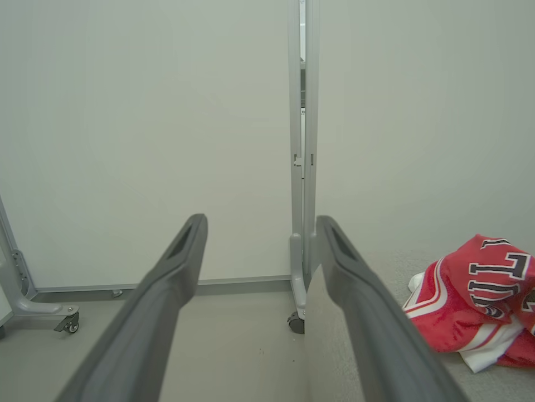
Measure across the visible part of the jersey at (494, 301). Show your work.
True size ~ 13.1 cm
Endpoints: (490, 364), (500, 238)
Size in the image = sqrt((500 - 490)**2 + (364 - 238)**2) = 126 px
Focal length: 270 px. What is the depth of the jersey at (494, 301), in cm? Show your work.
Depth = focal length * true size / size in the image = 270 * 13.1 / 126 = 28.1 cm
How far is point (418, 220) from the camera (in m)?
0.884
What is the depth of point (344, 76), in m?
0.770
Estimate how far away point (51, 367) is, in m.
0.735
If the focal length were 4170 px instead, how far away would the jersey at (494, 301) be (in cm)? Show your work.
Depth = focal length * true size / size in the image = 4170 * 13.1 / 126 = 433.5 cm
